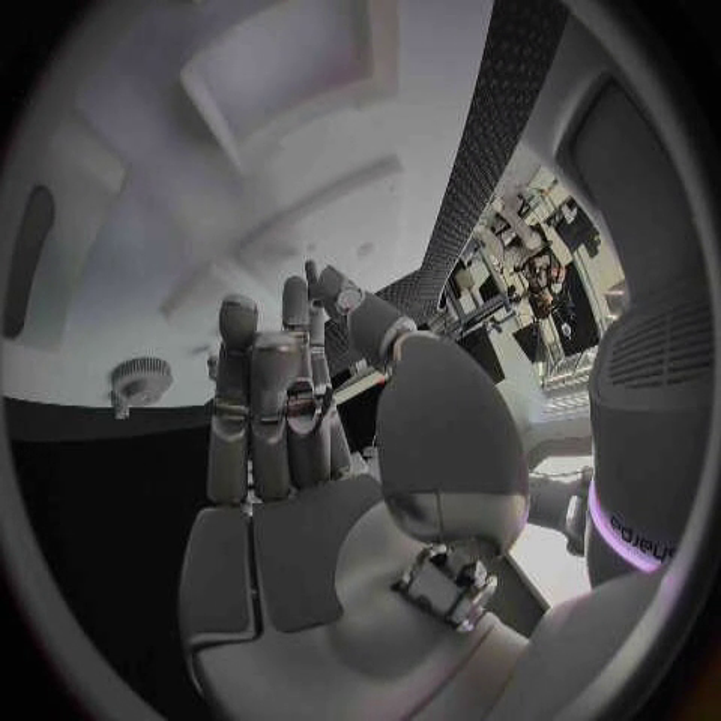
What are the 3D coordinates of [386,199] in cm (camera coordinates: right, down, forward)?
(2.3, -9.4, 12.8)

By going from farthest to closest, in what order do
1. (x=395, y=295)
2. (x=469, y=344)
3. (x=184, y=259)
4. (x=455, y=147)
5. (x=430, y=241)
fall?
(x=469, y=344)
(x=395, y=295)
(x=430, y=241)
(x=455, y=147)
(x=184, y=259)

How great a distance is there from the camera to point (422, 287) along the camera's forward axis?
0.355m

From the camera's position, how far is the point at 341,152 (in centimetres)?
8.5

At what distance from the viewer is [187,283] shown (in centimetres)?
9.9

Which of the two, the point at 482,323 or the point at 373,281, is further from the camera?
the point at 482,323

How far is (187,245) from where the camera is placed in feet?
0.265

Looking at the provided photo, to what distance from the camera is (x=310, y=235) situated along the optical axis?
0.125 metres

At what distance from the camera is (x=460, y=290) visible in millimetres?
1154

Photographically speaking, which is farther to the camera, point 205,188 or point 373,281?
point 373,281

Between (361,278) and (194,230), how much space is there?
6.52 inches

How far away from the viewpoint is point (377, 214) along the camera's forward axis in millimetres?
137

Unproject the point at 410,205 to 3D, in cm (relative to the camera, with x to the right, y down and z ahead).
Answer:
(4.6, -10.3, 14.6)

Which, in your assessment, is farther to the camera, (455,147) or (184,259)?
(455,147)

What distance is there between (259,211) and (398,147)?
8.8 centimetres

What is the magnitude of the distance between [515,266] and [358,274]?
2.736 meters

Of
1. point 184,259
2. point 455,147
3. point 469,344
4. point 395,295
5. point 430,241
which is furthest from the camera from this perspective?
point 469,344

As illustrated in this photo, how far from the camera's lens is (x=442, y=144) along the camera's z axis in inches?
3.98

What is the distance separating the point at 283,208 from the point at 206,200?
4.3cm

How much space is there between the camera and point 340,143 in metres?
0.080

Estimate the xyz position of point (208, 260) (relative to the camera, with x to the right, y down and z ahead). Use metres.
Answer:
(-0.089, -0.048, 0.097)

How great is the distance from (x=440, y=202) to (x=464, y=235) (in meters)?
0.117

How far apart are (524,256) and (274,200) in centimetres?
278.9
